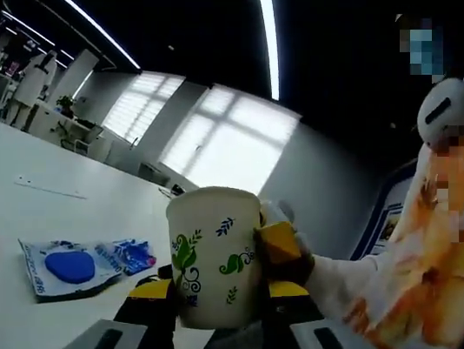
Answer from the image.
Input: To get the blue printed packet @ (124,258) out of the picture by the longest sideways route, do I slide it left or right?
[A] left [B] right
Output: B
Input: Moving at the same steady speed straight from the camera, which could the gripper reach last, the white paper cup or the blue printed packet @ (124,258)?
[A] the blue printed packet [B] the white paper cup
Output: A
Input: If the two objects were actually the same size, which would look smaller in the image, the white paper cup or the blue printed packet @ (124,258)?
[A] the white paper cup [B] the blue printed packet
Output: B
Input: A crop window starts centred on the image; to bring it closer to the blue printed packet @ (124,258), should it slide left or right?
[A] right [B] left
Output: B
